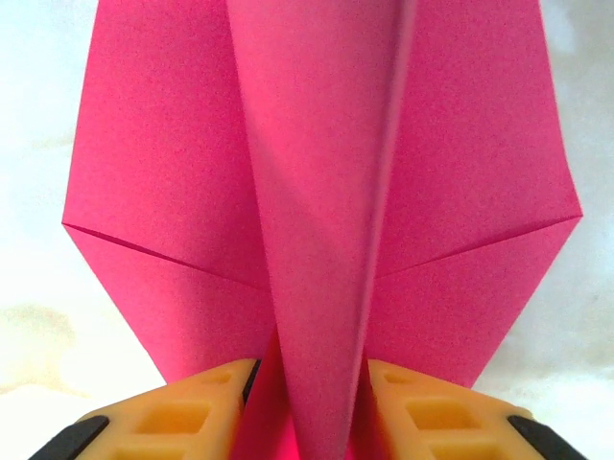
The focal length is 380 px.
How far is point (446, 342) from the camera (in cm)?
8.8
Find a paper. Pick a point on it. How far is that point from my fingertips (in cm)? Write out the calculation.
Where the fingertips would meet: pixel (309, 376), depth: about 9.3 cm
Paper: pixel (399, 206), depth: about 8.0 cm
Ahead = object depth - fingertip depth = 8.0 - 9.3 = -1.3 cm
Right of the fingertips: about 1.9 cm
Down from the fingertips: about -4.1 cm
Total distance = sqrt(ahead^2 + right^2 + down^2) = sqrt((-1.3)^2 + 1.9^2 + (-4.1)^2) = 4.7 cm
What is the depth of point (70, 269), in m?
0.088
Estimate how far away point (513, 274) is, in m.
0.084
